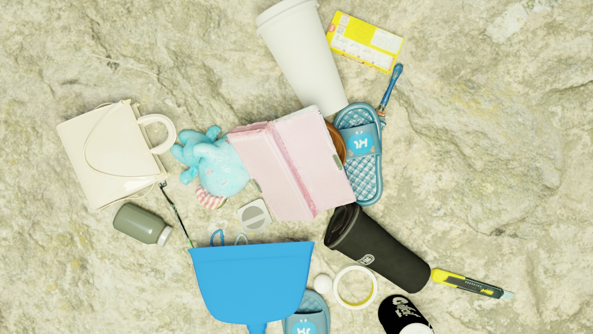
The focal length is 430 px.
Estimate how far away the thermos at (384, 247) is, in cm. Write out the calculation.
Edge pixels: (330, 218), (430, 274)
Actual size across the line of sight ~ 23.2 cm
Size in pixels = sqrt((430 - 330)**2 + (274 - 218)**2) = 115 px
Depth = focal length * actual size / size in pixels = 430 * 23.2 / 115 = 86.7 cm
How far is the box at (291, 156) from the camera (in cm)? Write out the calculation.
Edge pixels: (272, 120), (312, 220)
Actual size across the line of sight ~ 19.9 cm
Size in pixels = sqrt((312 - 272)**2 + (220 - 120)**2) = 108 px
Depth = focal length * actual size / size in pixels = 430 * 19.9 / 108 = 79.2 cm
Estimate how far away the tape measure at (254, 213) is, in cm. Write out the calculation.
Edge pixels: (248, 203), (261, 231)
Actual size across the line of sight ~ 6.4 cm
Size in pixels = sqrt((261 - 248)**2 + (231 - 203)**2) = 31 px
Depth = focal length * actual size / size in pixels = 430 * 6.4 / 31 = 88.8 cm
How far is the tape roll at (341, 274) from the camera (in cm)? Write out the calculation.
Edge pixels: (355, 263), (355, 309)
Actual size across the line of sight ~ 9.8 cm
Size in pixels = 309 - 263 = 46 px
Depth = focal length * actual size / size in pixels = 430 * 9.8 / 46 = 91.6 cm
